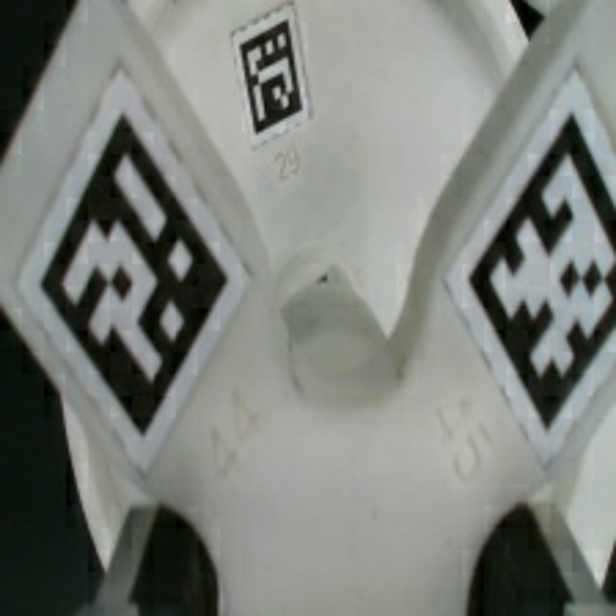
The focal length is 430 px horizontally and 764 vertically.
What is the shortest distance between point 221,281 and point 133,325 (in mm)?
13

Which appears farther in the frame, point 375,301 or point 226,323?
point 375,301

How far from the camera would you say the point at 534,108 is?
6.0 centimetres

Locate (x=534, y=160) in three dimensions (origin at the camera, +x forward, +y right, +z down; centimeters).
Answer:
(6.1, 3.1, -1.1)

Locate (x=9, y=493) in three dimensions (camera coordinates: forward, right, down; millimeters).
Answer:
(192, -134, 47)

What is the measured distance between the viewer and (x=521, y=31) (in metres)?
0.161

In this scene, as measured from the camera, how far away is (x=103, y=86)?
5.8 cm

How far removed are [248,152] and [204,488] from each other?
116 mm

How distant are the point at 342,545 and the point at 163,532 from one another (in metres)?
0.031

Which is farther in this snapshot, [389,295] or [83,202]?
[389,295]

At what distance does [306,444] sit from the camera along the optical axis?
7.1 cm

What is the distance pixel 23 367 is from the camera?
187 millimetres

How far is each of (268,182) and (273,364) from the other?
11.4 cm

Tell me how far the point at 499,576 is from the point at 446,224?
3.4 cm

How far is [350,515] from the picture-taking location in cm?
7.4

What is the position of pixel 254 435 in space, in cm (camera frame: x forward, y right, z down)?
(7.0, -0.9, 1.2)

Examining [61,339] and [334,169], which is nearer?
[61,339]

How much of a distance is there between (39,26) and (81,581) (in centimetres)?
13.5

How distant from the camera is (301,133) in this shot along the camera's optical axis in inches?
6.89

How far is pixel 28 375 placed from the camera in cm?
18.7

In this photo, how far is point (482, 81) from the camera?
0.569ft
